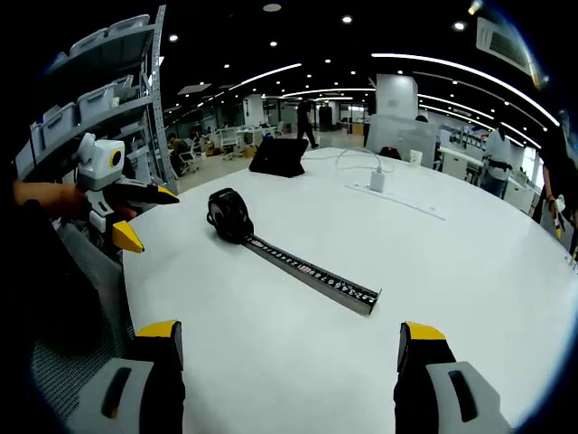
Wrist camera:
[request] In this picture, how far from the camera is the case seen at 230,215? Measure in centimeters. Tell me briefly.
[reply] The case seen at 230,215 sits 30.0cm from the camera.
[request] Guess how far the spot at 413,290 is from the lens. Measure in centimeters. Answer in a sentence.
[reply] From where the picture was taken, the spot at 413,290 is about 21.3cm away.
[request] Report the depth value at the spot at 302,293. Measure in centimeters. Answer in a sentence.
[reply] The z-distance from the camera to the spot at 302,293 is 23.0cm.
[request] From the spot at 423,123, how far is the case seen at 230,215? Measure in centimeters. Answer in a sentence.
[reply] The distance from the spot at 423,123 to the case seen at 230,215 is 118.6cm.
[request] In the actual world, the spot at 282,112 is how far from the spot at 200,372? Measure in centimeters. Answer in a sentence.
[reply] The segment joining the spot at 282,112 and the spot at 200,372 has a length of 627.1cm.
[request] What's the z-distance of the spot at 423,123 from the camera? Measure in centimeters. Tell me briefly.
[reply] The depth at the spot at 423,123 is 80.6cm.
[request] For the log: distance between the spot at 413,290 and the spot at 302,293? Measure in centimeters. Answer in a sentence.
[reply] The segment joining the spot at 413,290 and the spot at 302,293 has a length of 15.3cm.
